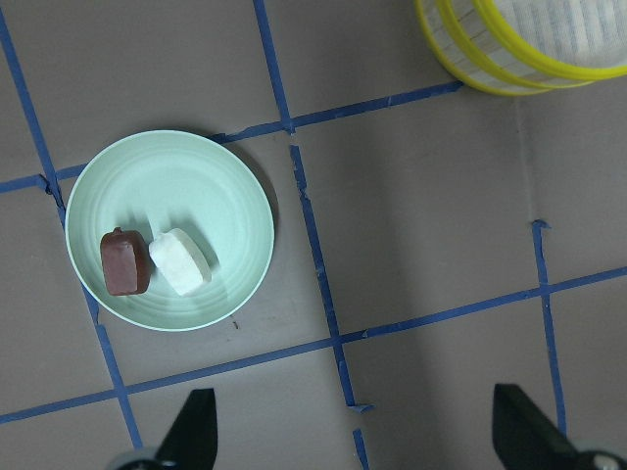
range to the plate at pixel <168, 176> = 45.4 cm
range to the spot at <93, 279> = 45.0 cm
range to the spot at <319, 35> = 44.6 cm
